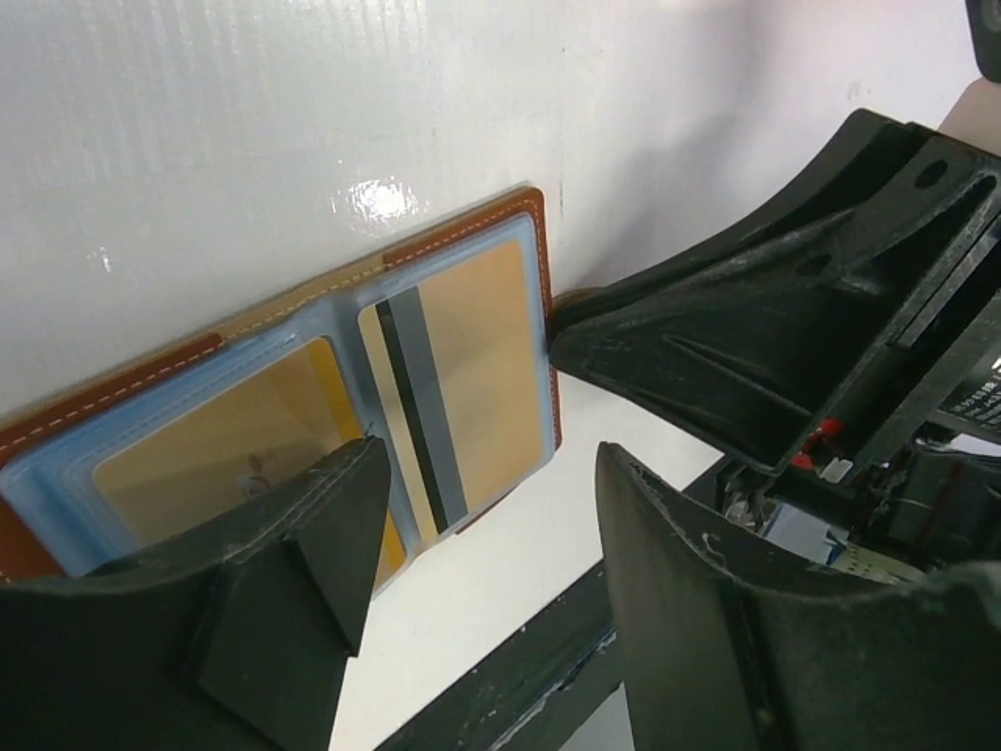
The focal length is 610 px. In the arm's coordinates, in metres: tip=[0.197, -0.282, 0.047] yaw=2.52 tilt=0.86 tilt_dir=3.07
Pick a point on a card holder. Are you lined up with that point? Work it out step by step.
Card holder: pixel (412, 348)
Where the gripper would land if lowered straight down: (405, 398)
Error right in the picture ≈ 0.004 m
Error up in the picture ≈ 0.014 m
Picture right, in the arm's axes = (cos(yaw), sin(yaw)) = (cos(2.52), sin(2.52)) = (-0.813, 0.582)
Picture up, in the arm's axes = (-sin(yaw), cos(yaw)) = (-0.582, -0.813)
Move = error right × picture right + error up × picture up = 0.004 × (-0.813, 0.582) + 0.014 × (-0.582, -0.813) = (-0.011, -0.009) m
Goal = tip + move = (0.197, -0.282) + (-0.011, -0.009) = (0.186, -0.291) m
Length of the move = √((-0.011)² + (-0.009)²) = 0.014 m
Lined up (within 0.02 m)? 0.014 < 0.02, so yes
